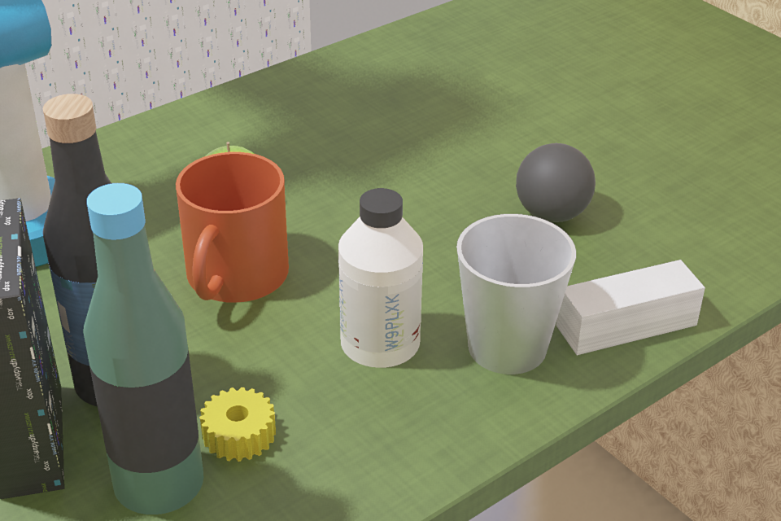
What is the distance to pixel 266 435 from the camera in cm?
84.8

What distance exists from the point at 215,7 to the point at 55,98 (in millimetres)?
1542

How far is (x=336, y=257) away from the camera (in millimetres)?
1025

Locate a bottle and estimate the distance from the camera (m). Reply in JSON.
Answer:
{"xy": [380, 283], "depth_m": 0.872}

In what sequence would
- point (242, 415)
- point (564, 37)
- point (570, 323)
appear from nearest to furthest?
point (242, 415)
point (570, 323)
point (564, 37)

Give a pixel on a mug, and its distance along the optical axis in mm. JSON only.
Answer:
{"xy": [236, 238], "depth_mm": 940}

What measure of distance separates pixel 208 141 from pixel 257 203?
17.1 centimetres

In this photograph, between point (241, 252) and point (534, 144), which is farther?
point (534, 144)

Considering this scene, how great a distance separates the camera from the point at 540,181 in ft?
3.360

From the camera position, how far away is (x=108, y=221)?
2.239ft

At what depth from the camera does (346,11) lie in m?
2.983

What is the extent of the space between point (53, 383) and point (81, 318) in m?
0.051

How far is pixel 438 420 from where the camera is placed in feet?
2.889

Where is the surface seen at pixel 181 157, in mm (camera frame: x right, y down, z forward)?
(-191, -94, 1138)

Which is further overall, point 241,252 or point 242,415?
point 241,252

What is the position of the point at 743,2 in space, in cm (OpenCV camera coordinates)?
(38.2, -28.0, 135.0)

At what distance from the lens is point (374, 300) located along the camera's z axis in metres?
0.882

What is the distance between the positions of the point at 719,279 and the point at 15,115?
568mm

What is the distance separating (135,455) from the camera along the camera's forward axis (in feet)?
2.549
